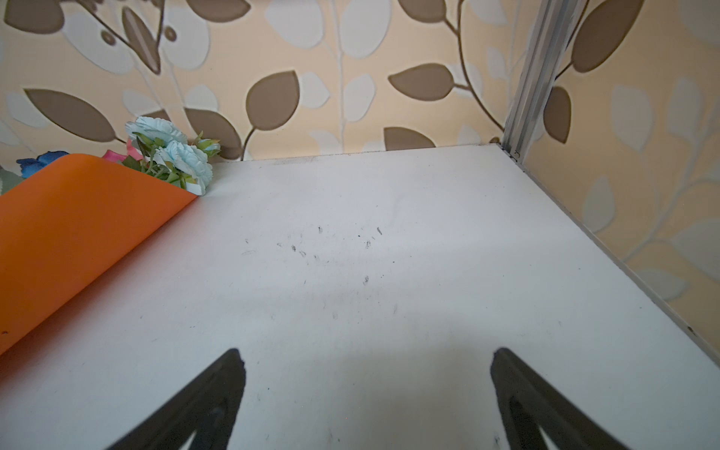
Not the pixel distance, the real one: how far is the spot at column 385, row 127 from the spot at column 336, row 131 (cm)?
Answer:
Around 9.1 centimeters, point to point.
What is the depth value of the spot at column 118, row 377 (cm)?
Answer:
It's about 18.5 centimeters away.
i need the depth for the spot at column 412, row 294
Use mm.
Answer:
Looks like 228 millimeters.
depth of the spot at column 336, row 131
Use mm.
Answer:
Somewhere near 464 millimeters.
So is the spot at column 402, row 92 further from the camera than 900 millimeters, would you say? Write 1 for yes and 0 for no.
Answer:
0
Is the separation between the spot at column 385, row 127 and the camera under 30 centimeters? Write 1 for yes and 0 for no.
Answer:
0
